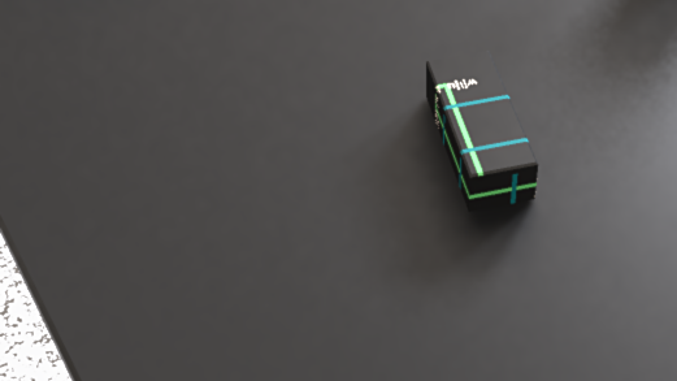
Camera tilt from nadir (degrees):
43 deg
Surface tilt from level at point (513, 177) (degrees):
90 deg
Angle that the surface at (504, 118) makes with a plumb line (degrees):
90 deg
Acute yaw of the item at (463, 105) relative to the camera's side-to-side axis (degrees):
78 deg
